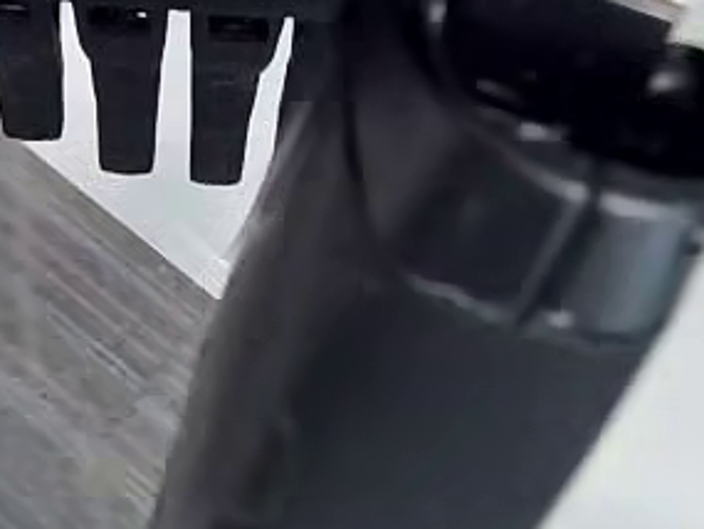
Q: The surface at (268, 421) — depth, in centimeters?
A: around 6.7 cm
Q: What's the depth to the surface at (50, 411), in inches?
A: around 23.6 in
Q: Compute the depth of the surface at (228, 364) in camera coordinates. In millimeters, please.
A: around 70 mm
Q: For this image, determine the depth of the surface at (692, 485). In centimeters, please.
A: around 48.6 cm
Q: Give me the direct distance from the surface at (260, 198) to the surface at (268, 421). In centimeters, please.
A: around 2.0 cm
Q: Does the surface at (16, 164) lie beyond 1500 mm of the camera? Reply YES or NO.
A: NO
